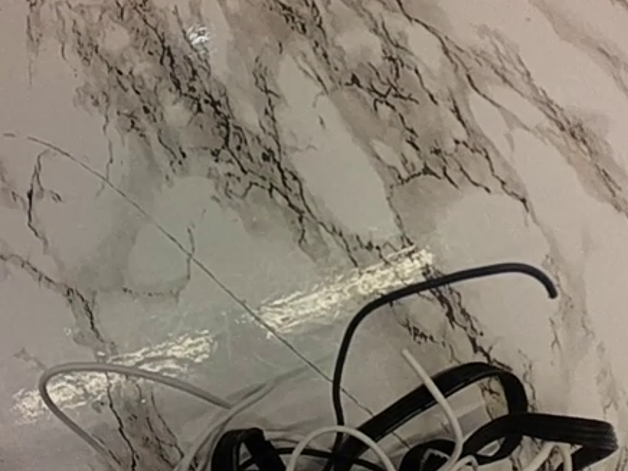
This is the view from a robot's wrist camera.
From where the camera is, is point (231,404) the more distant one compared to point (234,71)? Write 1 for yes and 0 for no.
0
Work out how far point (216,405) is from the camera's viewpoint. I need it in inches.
5.6 inches
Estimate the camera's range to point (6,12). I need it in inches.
6.4 inches
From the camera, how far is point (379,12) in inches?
7.2 inches
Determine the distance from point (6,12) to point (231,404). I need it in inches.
6.9 inches
